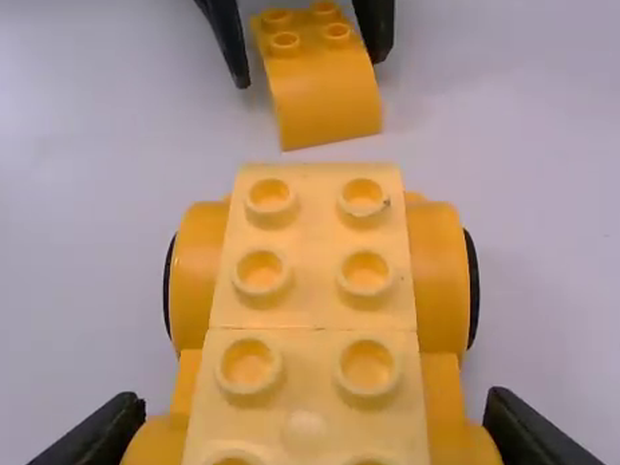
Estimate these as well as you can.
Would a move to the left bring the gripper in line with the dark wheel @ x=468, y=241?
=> no
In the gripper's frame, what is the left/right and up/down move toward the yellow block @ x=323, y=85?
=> Move 0.3 cm to the right and 4.3 cm up.
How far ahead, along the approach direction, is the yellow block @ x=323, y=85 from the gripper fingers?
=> 8.9 cm along the approach axis.
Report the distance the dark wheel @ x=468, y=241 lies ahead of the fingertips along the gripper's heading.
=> 2.2 cm more.
